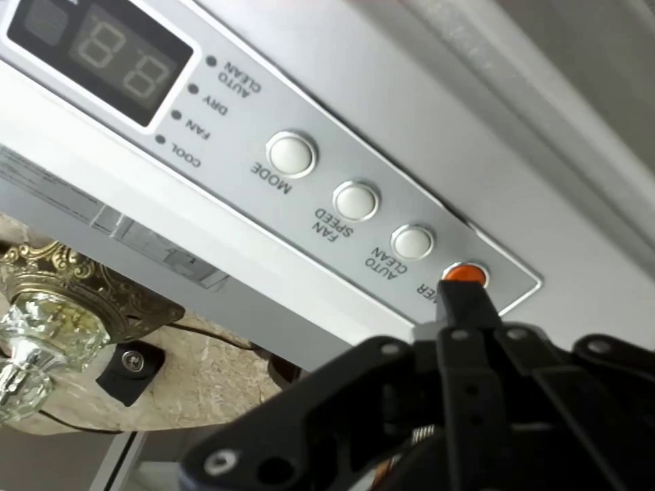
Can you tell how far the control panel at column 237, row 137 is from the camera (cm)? roughly 15.9 cm
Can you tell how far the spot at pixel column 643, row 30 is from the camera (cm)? roughly 22.0 cm
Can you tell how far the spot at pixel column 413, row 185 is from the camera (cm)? roughly 16.4 cm
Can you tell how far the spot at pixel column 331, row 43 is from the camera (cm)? roughly 14.1 cm
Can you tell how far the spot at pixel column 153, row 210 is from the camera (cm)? roughly 17.8 cm
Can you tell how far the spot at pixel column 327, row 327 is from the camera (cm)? roughly 20.6 cm
